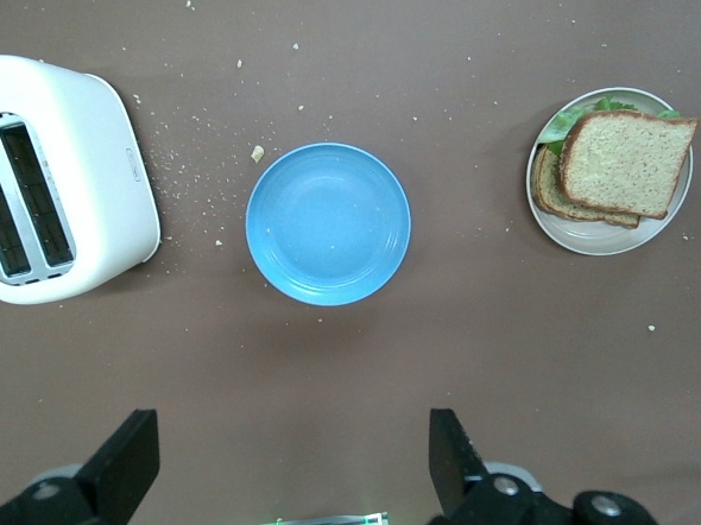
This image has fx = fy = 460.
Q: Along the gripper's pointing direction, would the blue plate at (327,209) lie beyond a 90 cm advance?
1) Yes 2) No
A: 2
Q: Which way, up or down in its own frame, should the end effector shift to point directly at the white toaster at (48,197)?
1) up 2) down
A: 1
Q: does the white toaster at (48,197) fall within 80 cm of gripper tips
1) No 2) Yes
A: 2
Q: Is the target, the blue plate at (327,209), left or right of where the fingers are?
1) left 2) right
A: 2
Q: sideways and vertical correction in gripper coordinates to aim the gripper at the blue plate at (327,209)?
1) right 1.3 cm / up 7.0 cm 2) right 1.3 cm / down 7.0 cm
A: 1
